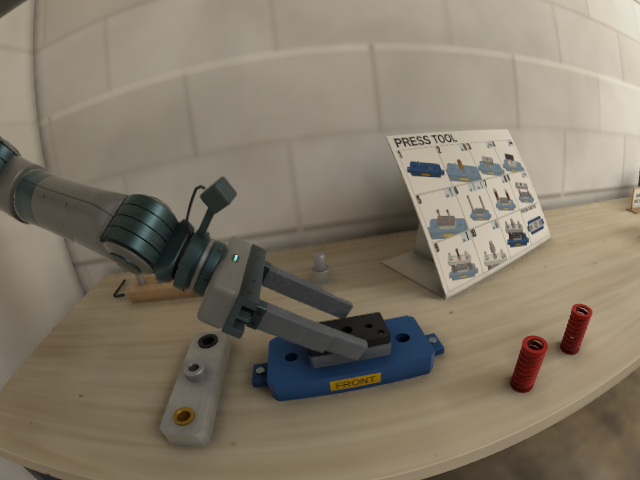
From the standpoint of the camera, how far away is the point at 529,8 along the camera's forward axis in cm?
62.7

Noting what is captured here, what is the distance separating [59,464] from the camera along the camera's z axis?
21.5cm

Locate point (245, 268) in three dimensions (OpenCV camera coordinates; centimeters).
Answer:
(-7.7, 3.0, 31.8)

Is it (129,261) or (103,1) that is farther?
(103,1)

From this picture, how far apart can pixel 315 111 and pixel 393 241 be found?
1.214ft

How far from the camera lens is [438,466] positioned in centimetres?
23.5

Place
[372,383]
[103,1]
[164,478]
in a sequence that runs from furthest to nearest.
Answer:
1. [103,1]
2. [372,383]
3. [164,478]

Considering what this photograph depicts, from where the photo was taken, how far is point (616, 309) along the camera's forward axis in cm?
35.5

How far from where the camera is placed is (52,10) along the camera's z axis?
488 mm

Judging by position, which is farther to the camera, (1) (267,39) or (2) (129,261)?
(1) (267,39)

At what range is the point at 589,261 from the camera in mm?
513

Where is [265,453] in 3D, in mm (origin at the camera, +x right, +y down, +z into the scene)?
(-56, 221, 269)

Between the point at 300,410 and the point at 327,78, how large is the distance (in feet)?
2.23

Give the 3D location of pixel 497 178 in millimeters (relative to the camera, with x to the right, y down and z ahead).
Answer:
(397, -137, 615)

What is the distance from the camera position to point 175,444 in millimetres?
276

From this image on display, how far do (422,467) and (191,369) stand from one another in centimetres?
29.8

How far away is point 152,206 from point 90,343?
15.46 inches

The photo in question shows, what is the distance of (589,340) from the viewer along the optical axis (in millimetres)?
320

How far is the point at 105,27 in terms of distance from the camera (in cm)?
55.1

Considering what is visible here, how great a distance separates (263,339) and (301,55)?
2.037 feet

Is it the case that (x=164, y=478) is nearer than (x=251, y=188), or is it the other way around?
(x=164, y=478)

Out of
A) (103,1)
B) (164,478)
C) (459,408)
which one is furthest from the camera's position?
(103,1)

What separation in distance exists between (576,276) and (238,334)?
2.032 ft
